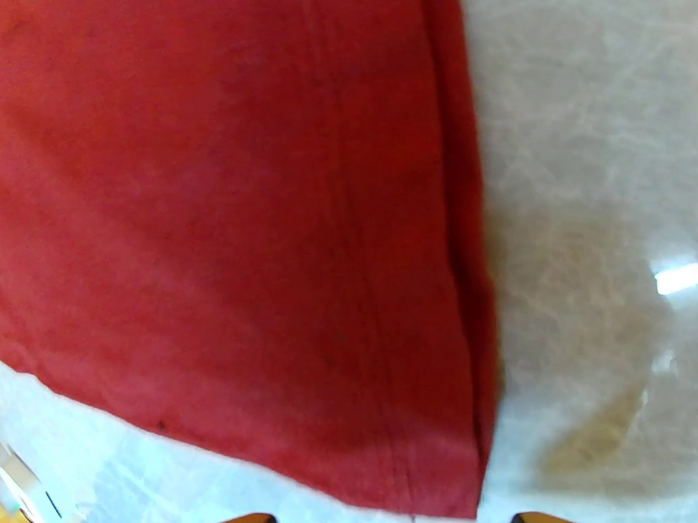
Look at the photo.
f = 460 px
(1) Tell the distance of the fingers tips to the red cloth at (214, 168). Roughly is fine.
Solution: around 3 inches
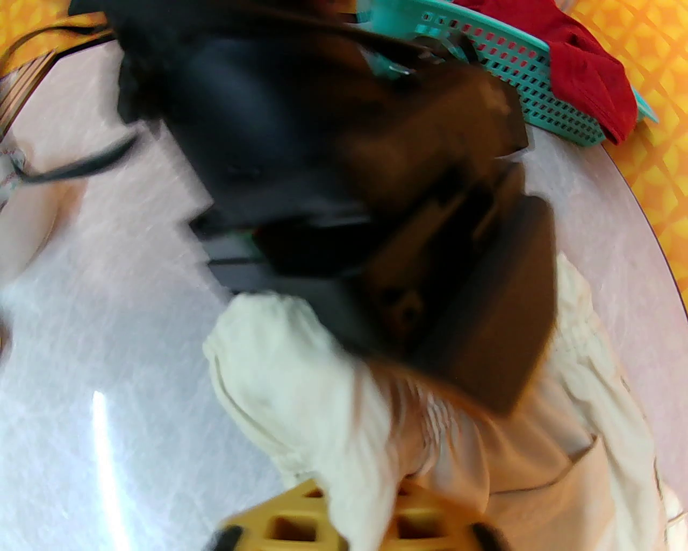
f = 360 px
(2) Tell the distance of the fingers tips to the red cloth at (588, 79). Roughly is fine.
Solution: around 11 inches
